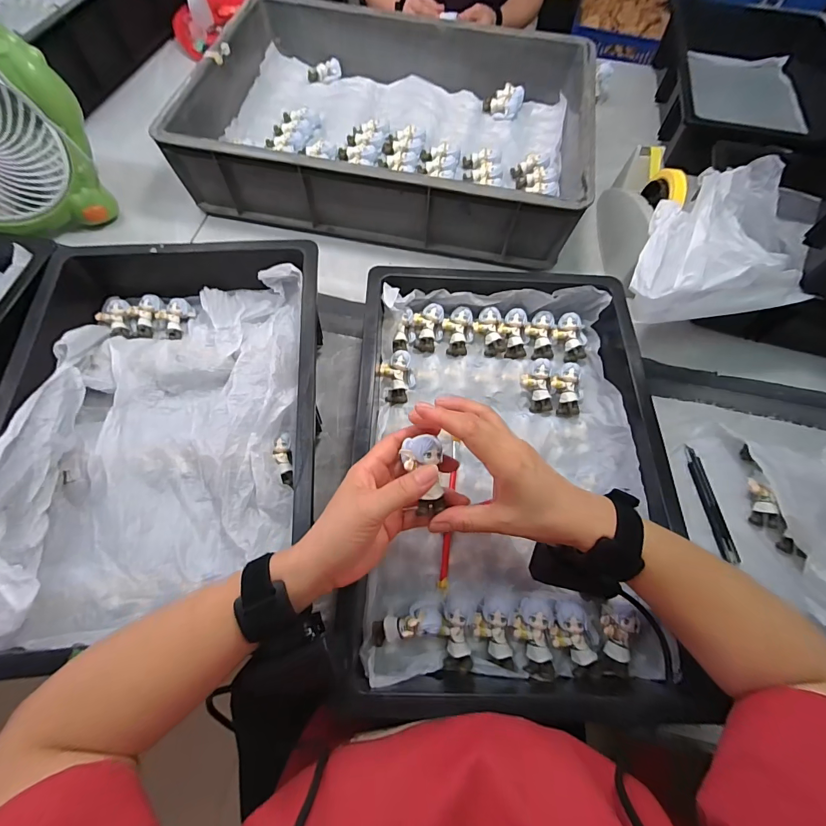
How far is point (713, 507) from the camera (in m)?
0.445
